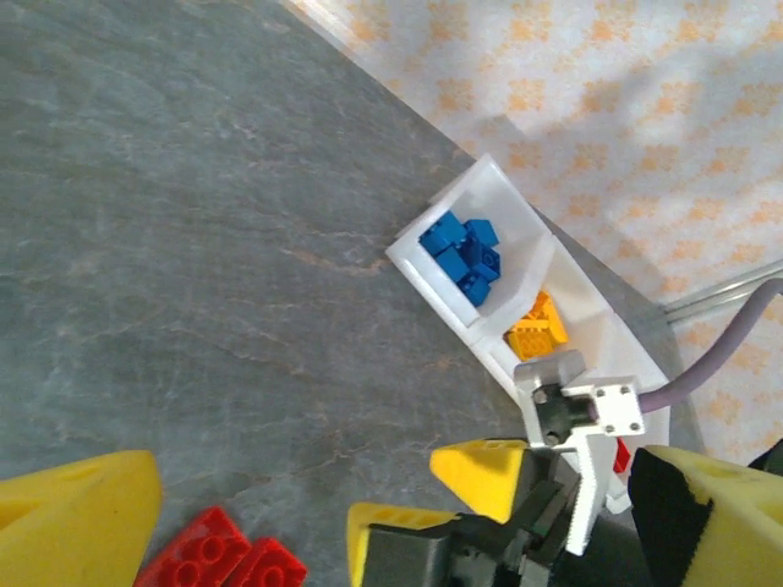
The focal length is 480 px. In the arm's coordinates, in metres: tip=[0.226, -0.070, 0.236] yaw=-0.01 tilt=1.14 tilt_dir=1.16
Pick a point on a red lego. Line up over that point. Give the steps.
Red lego: at (200, 559)
Spot straight below the gripper: (110, 542)
Gap right in the picture ≈ 0.040 m
Gap up in the picture ≈ -0.008 m
Picture right, in the arm's axes = (cos(yaw), sin(yaw)) = (cos(-0.01), sin(-0.01)) = (1.000, -0.010)
Picture up, in the arm's axes = (-sin(yaw), cos(yaw)) = (0.010, 1.000)
Move = gap right * picture right + gap up * picture up = 0.040 * (1.000, -0.010) + (-0.008) * (0.010, 1.000) = (0.040, -0.008) m
Target = tip + move = (0.226, -0.070) + (0.040, -0.008) = (0.266, -0.078) m
Distance to move = sqrt(0.040^2 + (-0.008)^2) = 0.041 m
Lined up already (within 0.02 m)? 0.041 >= 0.02, so no
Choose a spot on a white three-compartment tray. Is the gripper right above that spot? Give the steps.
White three-compartment tray: at (536, 263)
Spot straight below the gripper: (110, 542)
Gap right in the picture ≈ 0.313 m
Gap up in the picture ≈ 0.264 m
Picture right, in the arm's axes = (cos(yaw), sin(yaw)) = (cos(-0.01), sin(-0.01)) = (1.000, -0.010)
Picture up, in the arm's axes = (-sin(yaw), cos(yaw)) = (0.010, 1.000)
Move = gap right * picture right + gap up * picture up = 0.313 * (1.000, -0.010) + 0.264 * (0.010, 1.000) = (0.316, 0.261) m
Target = tip + move = (0.226, -0.070) + (0.316, 0.261) = (0.542, 0.191) m
Distance to move = sqrt(0.316^2 + 0.261^2) = 0.410 m
Lined up (within 0.02 m)? 0.410 >= 0.02, so no
